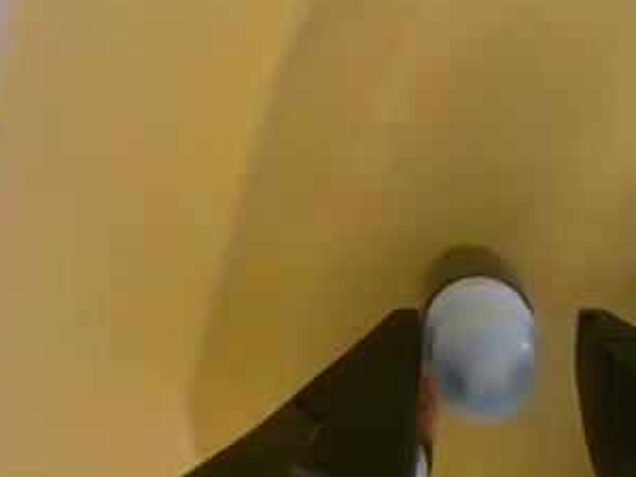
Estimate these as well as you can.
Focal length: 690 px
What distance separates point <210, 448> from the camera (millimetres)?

146 millimetres

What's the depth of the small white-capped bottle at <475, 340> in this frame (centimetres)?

9.6 centimetres

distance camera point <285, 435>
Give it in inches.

2.7 inches

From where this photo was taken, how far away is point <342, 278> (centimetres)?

13.5 centimetres

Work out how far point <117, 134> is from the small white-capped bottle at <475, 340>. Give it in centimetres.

8.1 centimetres

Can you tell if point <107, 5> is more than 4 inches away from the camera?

yes

